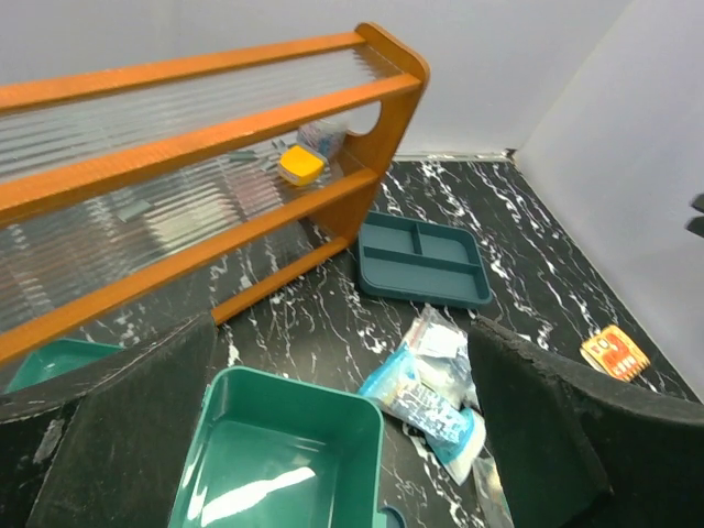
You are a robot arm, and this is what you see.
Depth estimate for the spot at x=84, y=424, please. The distance from the camera to the spot at x=84, y=424 is 7.6 cm.
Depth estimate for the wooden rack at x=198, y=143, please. The distance from the camera to the wooden rack at x=198, y=143 is 29.9 cm.
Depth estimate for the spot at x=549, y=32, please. The distance from the camera to the spot at x=549, y=32 is 79.4 cm.
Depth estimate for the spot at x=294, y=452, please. The distance from the camera to the spot at x=294, y=452 is 46.7 cm.
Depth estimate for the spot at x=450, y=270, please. The distance from the camera to the spot at x=450, y=270 is 71.4 cm.
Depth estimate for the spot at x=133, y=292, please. The distance from the camera to the spot at x=133, y=292 is 35.7 cm.
